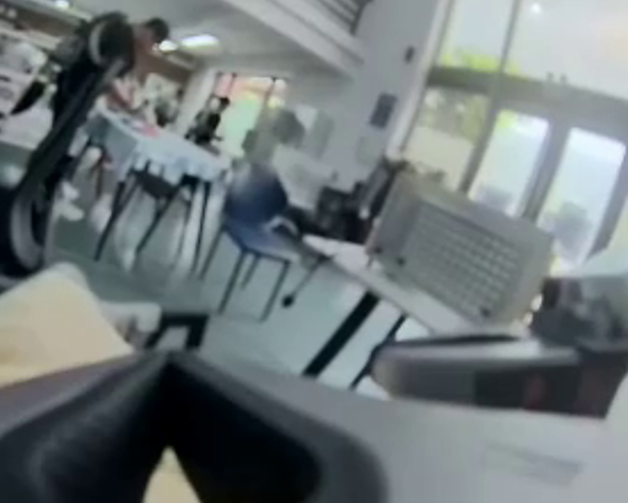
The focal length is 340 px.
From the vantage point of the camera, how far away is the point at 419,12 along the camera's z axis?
3.989 metres

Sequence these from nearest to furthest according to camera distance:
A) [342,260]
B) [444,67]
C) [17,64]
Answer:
[342,260] < [17,64] < [444,67]

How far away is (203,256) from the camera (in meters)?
2.337

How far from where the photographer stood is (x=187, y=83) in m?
4.991

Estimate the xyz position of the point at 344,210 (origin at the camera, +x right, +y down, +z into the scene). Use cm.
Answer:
(37.0, -47.7, 426.3)

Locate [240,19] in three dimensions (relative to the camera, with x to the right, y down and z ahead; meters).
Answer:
(-0.742, -2.992, 3.789)

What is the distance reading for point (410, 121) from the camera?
426.4cm

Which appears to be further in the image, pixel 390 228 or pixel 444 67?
pixel 444 67

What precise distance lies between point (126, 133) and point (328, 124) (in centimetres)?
359.1

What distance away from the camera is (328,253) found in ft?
3.138

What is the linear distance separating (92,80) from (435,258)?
0.896 metres

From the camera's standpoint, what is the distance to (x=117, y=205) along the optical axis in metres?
1.508

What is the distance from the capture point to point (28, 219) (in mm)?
619

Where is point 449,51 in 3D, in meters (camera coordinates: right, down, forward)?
(1.830, -2.306, 4.007)

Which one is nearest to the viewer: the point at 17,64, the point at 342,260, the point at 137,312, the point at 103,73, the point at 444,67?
the point at 137,312

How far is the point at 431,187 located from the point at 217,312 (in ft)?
4.415

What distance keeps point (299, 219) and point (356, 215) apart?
660 mm

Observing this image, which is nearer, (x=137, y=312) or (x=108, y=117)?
(x=137, y=312)

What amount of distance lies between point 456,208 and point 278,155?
417.5cm

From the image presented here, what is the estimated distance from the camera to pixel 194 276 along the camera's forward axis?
6.772ft

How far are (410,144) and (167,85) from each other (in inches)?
147.85

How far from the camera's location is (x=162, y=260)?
2.024 m

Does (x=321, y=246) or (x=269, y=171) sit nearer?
(x=321, y=246)
